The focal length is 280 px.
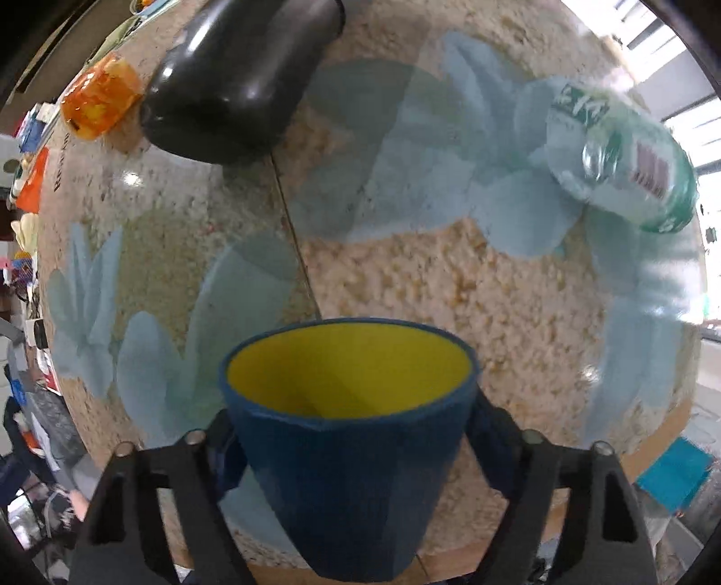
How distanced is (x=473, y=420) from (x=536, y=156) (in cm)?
13.2

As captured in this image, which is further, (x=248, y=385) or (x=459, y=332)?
(x=459, y=332)

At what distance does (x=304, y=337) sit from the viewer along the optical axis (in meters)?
0.101

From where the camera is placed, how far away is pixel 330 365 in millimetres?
104

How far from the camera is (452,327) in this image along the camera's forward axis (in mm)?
119

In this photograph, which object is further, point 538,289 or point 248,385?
point 538,289

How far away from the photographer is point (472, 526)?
0.131 m

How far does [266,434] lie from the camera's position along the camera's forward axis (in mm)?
52

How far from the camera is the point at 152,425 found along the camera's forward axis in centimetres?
13.7

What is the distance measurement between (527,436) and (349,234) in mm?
106

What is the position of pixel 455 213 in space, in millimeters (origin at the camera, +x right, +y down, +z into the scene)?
(41, -42, 114)

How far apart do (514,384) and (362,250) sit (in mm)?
99

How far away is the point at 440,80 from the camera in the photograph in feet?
0.350

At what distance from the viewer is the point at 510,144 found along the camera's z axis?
10.8 cm

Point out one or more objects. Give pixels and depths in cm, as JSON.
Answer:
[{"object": "cup", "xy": [349, 455], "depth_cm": 4.9}]

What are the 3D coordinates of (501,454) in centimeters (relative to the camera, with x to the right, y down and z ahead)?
(4.4, 4.7, 7.1)

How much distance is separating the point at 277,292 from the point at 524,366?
0.410 feet
